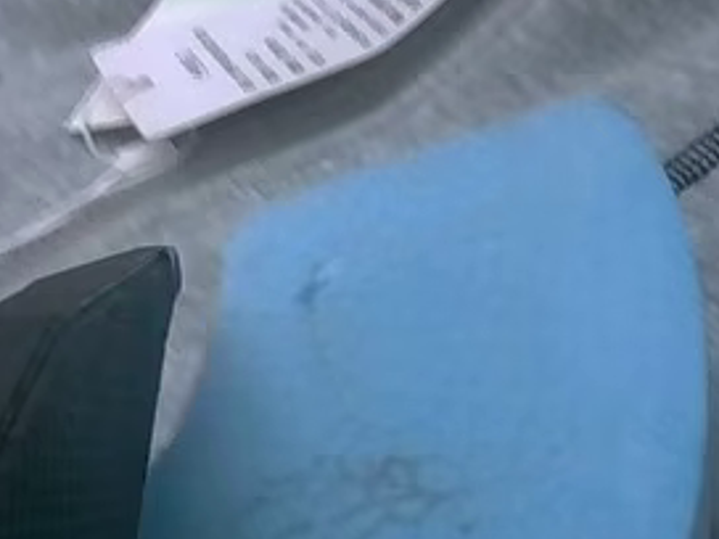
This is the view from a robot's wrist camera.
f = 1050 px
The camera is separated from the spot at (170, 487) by 9.7 centimetres.
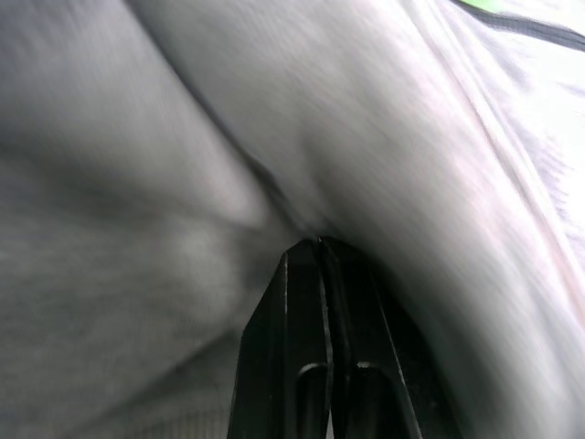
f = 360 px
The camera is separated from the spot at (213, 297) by 7.9 centimetres.
